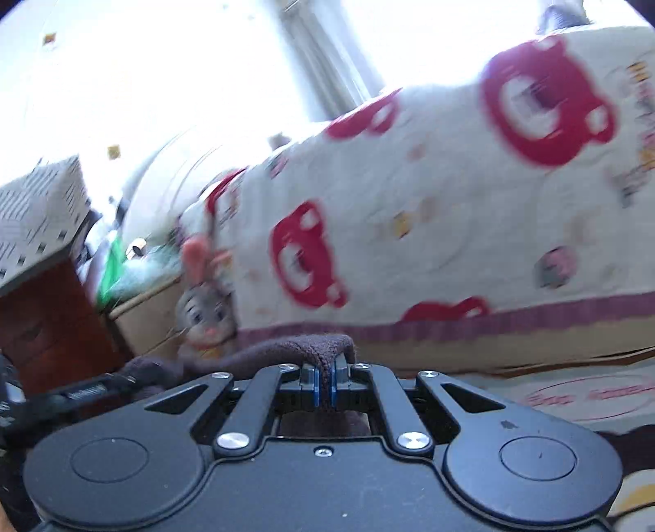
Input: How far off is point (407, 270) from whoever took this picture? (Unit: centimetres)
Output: 55.6
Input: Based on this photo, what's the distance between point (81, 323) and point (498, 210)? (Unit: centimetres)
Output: 85.5
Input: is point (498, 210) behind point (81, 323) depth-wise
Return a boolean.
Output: False
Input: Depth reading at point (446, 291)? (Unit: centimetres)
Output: 52.7
